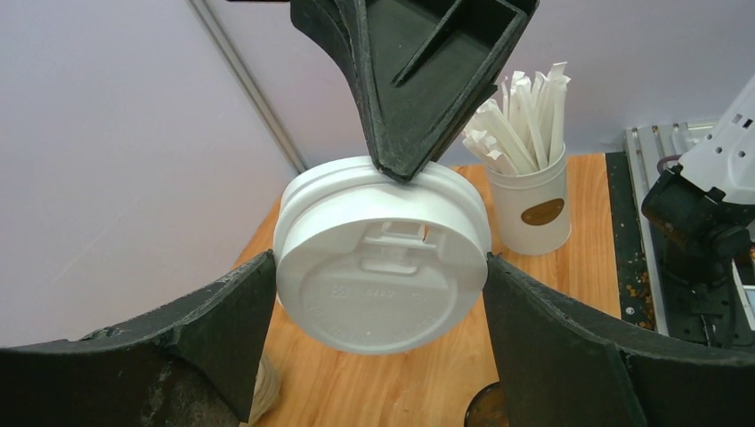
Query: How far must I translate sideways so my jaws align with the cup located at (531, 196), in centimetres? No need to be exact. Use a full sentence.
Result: For the fingers to line up with the cup located at (531, 196), the hand should shift 19 cm right.
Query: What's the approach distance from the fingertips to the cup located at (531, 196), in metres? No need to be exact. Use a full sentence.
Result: The axial distance from the jaws to the cup located at (531, 196) is 0.25 m.
